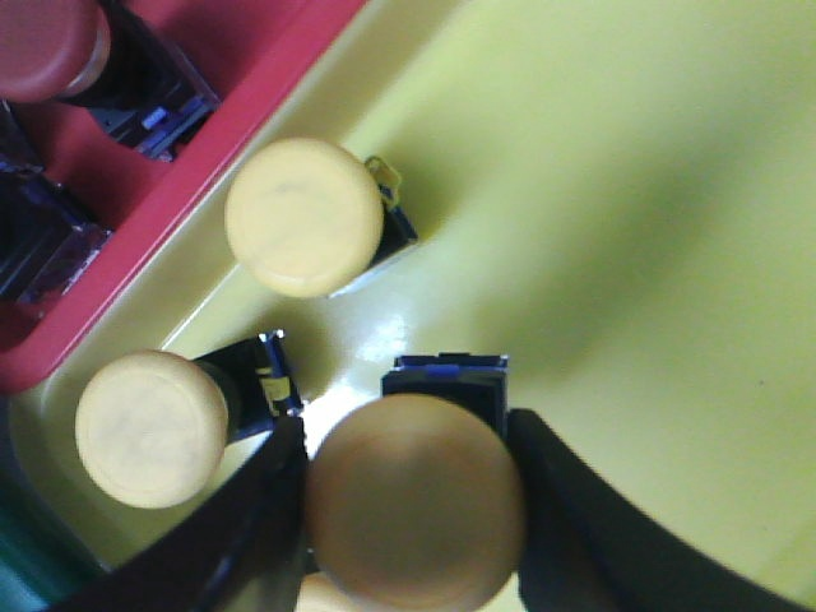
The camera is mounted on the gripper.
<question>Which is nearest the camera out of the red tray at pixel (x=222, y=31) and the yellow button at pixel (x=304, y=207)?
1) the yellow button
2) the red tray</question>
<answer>1)</answer>
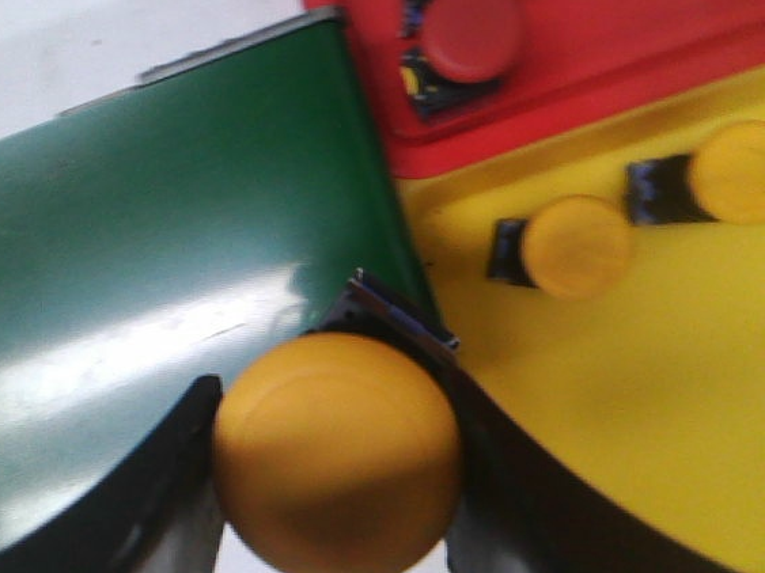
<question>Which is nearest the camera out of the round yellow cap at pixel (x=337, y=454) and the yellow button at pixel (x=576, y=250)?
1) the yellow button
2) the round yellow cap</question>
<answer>2)</answer>
